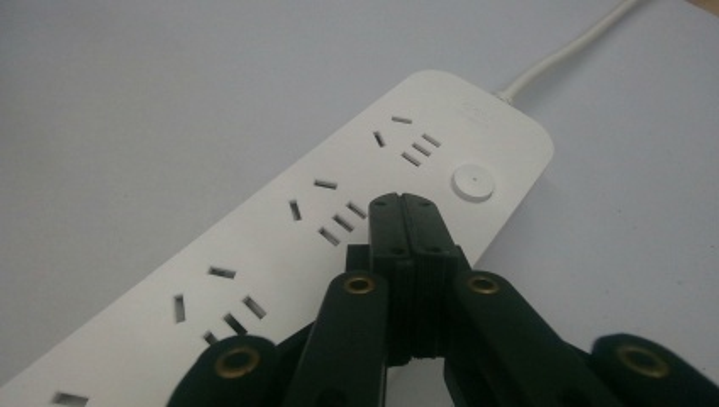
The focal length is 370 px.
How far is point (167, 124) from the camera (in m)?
0.175
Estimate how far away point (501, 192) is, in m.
0.127
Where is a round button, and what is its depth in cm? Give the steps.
Pixel: (472, 182)
Endpoints: (453, 173), (491, 192)
Size in pixels = √((491 - 453)² + (192 - 173)²) = 42 px
True size ≈ 1.4 cm
Depth = focal length × true size / size in pixels = 370 × 1.4 / 42 = 12.3 cm
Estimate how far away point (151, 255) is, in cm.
13.9
